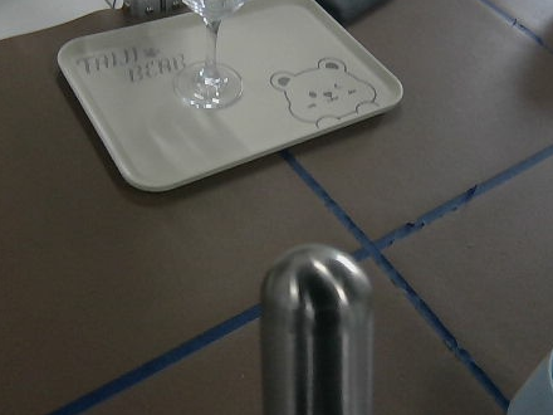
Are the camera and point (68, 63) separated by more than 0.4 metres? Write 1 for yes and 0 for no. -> 1
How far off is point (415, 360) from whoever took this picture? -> Maybe 0.439 metres.
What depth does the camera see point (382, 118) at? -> Roughly 0.593 metres from the viewpoint.
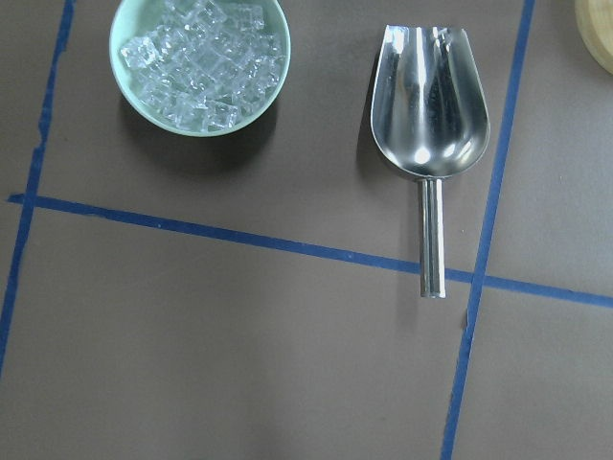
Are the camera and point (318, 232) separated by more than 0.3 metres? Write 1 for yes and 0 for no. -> 1
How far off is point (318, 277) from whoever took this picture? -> Maybe 0.394 metres.
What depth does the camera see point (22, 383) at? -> Roughly 0.381 metres from the viewpoint.
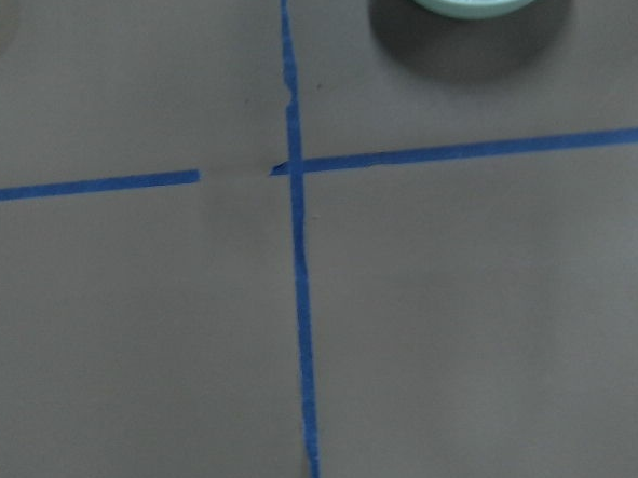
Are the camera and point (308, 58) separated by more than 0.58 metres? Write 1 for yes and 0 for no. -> 0
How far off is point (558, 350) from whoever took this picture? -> Maybe 0.316 metres.
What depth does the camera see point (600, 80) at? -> Roughly 0.322 metres from the viewpoint.
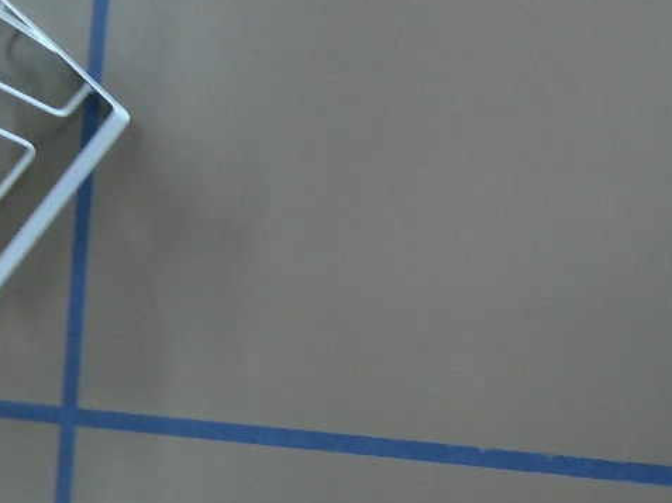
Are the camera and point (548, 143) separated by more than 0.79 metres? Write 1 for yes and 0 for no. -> 0
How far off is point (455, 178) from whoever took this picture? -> Maybe 0.345 metres.
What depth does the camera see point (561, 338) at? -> Roughly 0.323 metres from the viewpoint.
